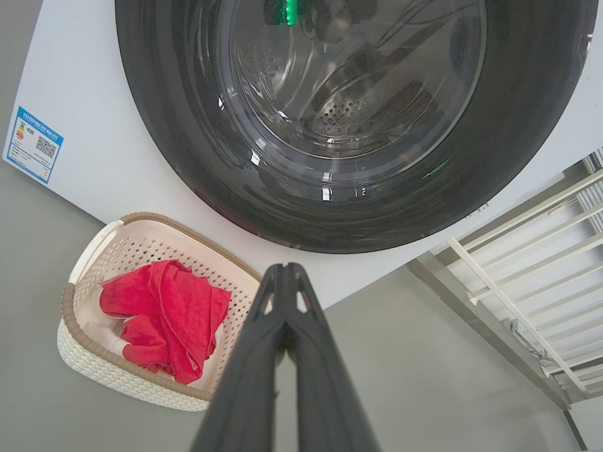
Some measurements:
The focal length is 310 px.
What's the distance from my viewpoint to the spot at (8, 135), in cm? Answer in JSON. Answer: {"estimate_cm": 42}
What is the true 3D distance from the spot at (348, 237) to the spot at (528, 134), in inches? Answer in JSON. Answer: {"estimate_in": 10}
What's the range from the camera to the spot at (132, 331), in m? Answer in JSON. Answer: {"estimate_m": 0.38}
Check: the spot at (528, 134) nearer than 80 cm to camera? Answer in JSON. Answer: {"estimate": true}
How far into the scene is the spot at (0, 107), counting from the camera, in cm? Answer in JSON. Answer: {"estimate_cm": 49}
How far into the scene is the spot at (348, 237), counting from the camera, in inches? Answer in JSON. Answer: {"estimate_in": 18}
